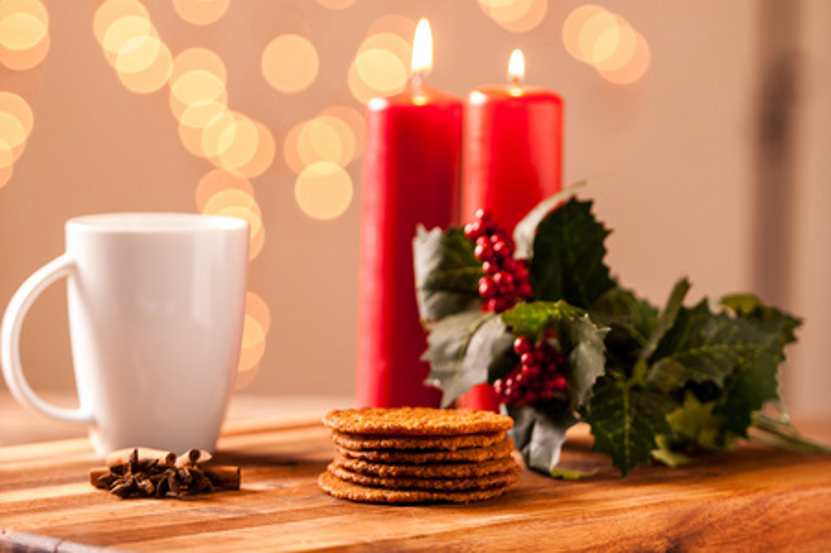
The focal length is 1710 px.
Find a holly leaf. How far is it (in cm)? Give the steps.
Pixel: (706, 347)
Edges: (655, 358), (767, 336)
Apparent size = √((767 - 655)² + (358 - 336)²) = 114 px
Real size ≈ 5.5 cm
Depth = focal length × real size / apparent size = 1710 × 5.5 / 114 = 82.5 cm
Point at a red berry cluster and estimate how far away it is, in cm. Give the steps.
Pixel: (498, 264)
Edges: (479, 211), (511, 306)
Apparent size = √((511 - 479)² + (306 - 211)²) = 100 px
Real size ≈ 4.7 cm
Depth = focal length × real size / apparent size = 1710 × 4.7 / 100 = 80.4 cm
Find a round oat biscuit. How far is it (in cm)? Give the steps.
Pixel: (402, 494)
Edges: (317, 483), (509, 489)
Apparent size = √((509 - 317)² + (489 - 483)²) = 192 px
Real size ≈ 8.1 cm
Depth = focal length × real size / apparent size = 1710 × 8.1 / 192 = 72.1 cm
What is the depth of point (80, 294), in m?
0.782
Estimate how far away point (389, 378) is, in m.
0.856
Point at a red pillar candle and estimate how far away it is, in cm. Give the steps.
Pixel: (393, 220)
Edges: (382, 404), (422, 21)
Apparent size = √((422 - 382)² + (404 - 21)²) = 385 px
Real size ≈ 19.2 cm
Depth = focal length × real size / apparent size = 1710 × 19.2 / 385 = 85.3 cm
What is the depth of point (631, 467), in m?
0.768
